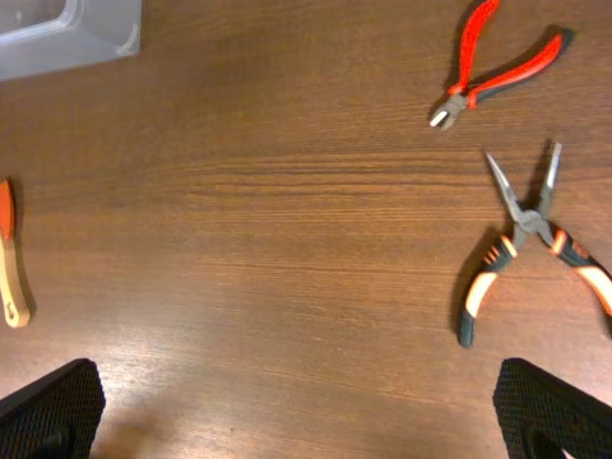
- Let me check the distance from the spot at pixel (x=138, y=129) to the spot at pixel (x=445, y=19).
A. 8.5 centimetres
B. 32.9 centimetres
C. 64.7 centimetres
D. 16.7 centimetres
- B
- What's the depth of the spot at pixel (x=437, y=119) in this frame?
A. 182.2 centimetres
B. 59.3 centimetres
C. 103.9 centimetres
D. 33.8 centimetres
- D
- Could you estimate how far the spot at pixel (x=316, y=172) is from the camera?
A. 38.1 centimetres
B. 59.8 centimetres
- A
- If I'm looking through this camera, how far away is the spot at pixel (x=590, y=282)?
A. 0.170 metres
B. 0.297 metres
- B
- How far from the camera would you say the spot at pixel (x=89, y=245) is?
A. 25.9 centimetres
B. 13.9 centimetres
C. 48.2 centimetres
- C
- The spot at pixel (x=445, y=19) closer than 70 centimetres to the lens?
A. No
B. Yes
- B
